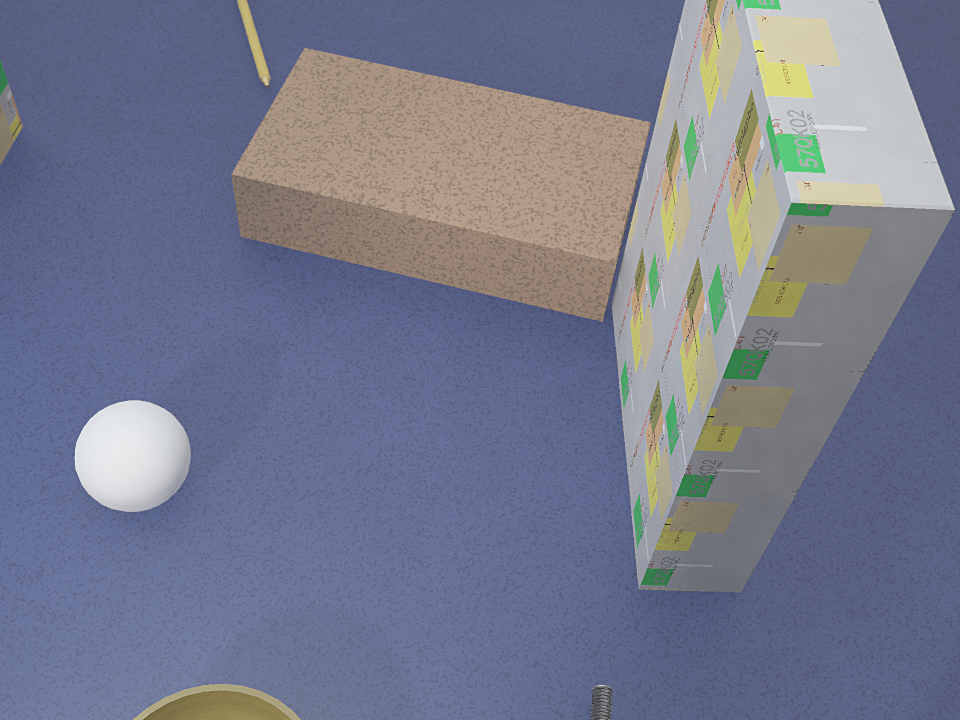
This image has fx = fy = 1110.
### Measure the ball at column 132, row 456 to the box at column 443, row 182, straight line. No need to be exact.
248 mm.

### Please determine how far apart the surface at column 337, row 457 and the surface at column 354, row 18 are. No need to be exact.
396 mm.

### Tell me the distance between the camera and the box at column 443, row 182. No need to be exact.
670 mm.

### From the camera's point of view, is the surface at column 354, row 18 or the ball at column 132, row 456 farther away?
The surface at column 354, row 18.

